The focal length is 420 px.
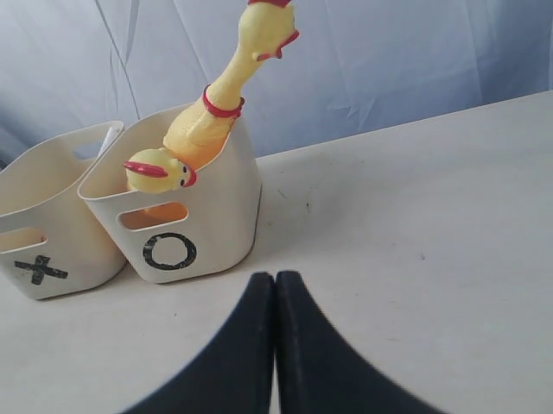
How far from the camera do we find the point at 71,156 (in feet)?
2.354

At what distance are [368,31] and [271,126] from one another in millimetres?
248

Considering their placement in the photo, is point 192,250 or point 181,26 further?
point 181,26

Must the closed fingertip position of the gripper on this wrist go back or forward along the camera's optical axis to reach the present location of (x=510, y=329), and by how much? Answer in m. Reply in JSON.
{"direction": "forward", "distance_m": 0.233}

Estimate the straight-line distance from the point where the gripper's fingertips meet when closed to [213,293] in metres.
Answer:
0.388

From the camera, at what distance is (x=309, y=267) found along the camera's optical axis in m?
0.481

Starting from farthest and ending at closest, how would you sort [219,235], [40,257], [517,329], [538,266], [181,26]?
[181,26]
[40,257]
[219,235]
[538,266]
[517,329]

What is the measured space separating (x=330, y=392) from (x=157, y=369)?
1.347 ft

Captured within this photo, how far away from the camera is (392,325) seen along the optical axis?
38.8 cm

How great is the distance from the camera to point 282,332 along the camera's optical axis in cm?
9.0

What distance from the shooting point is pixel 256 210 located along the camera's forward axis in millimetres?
589

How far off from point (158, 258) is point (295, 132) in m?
0.434

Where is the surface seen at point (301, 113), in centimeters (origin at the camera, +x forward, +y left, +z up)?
(81.7, -5.0, 14.9)

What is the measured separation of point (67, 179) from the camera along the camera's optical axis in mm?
720

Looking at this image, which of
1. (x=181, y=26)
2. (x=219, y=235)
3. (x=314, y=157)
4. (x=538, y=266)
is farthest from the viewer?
(x=181, y=26)

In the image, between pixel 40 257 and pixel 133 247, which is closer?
pixel 133 247

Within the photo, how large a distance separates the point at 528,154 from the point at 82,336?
1.907 feet

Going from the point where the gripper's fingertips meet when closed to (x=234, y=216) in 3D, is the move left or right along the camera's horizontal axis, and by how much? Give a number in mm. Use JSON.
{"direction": "left", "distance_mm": 47}

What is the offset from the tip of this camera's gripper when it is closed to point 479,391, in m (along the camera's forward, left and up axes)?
(0.200, -0.152, -0.118)

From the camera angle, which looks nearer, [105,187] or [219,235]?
[219,235]

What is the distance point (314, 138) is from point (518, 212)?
0.445 m

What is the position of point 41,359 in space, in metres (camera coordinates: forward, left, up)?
(0.488, 0.266, -0.192)

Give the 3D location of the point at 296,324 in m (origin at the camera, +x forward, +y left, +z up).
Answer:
(0.087, -0.004, -0.027)

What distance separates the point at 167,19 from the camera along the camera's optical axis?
0.744m

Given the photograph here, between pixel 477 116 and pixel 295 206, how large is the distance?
0.313 m

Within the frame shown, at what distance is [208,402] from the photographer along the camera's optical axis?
0.061 m

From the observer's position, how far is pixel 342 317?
0.411 metres
